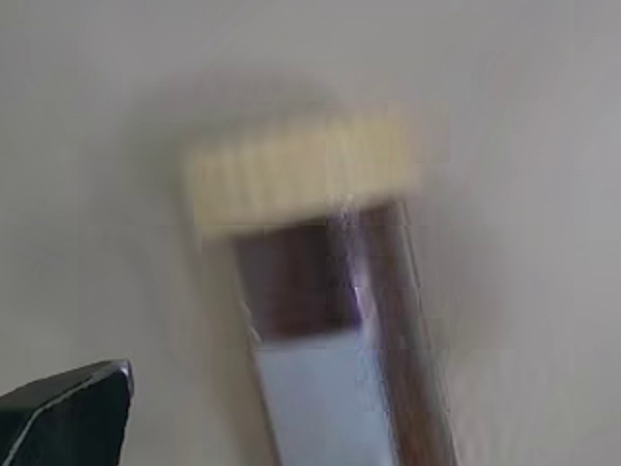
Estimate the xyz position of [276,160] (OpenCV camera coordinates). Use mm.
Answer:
(-5, -10, 112)

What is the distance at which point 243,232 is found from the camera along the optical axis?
11.7cm

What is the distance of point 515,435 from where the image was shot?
0.14 m

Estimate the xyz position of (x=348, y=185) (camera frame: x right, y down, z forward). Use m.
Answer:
(0.005, -0.007, 0.112)

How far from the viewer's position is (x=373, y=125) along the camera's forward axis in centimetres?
11.6

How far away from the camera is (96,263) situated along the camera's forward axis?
0.440 ft

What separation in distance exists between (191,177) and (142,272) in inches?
1.00

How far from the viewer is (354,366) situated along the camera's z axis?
114mm

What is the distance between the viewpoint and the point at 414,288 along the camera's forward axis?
13.2 cm

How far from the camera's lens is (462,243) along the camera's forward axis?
136 millimetres

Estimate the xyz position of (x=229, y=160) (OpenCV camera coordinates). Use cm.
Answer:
(-1.2, -1.0, 11.5)

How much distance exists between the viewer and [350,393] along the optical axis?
115 millimetres

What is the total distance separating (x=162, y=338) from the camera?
0.13 meters

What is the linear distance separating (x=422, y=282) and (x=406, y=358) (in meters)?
0.02
